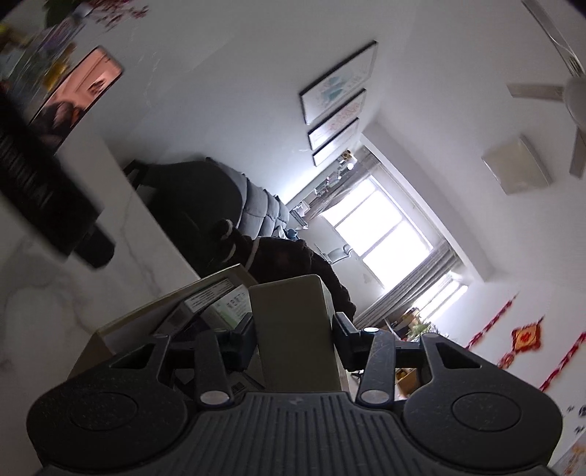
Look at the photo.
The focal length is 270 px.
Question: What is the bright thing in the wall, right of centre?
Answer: A window

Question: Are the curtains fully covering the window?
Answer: No, they are open and daylight is coming in.

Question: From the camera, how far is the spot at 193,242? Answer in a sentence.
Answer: The distance from the camera to the spot at 193,242 is 113.5 cm.

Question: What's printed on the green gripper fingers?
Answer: The gripper fingers are black, not green

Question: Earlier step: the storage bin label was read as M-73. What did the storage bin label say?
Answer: M-73

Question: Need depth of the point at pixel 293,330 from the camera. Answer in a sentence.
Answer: The point at pixel 293,330 appears at a camera distance of 11.8 cm.

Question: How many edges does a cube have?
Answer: Twelve

